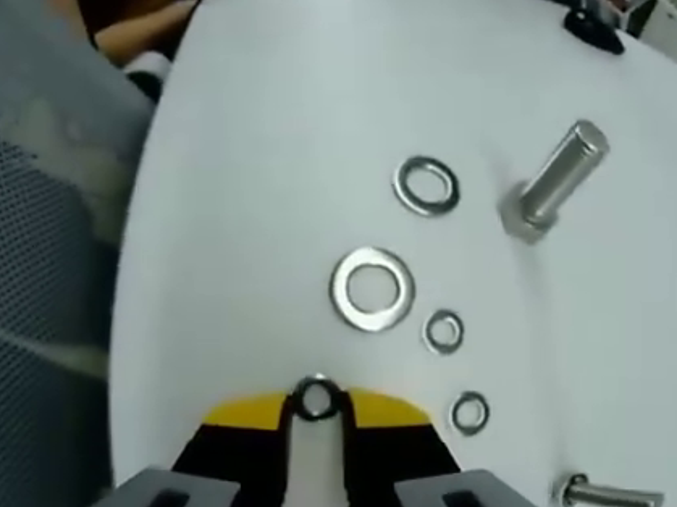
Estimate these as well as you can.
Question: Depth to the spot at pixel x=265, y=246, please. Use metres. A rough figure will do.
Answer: About 0.15 m.

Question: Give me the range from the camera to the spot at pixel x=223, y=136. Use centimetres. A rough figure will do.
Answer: Looks like 18 cm.

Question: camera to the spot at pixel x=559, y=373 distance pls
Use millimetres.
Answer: It's about 132 mm away.

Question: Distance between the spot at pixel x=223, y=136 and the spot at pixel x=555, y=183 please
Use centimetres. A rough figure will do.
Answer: I'd say 17 cm.

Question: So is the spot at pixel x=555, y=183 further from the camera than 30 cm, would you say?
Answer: no

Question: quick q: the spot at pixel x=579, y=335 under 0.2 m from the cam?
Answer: yes

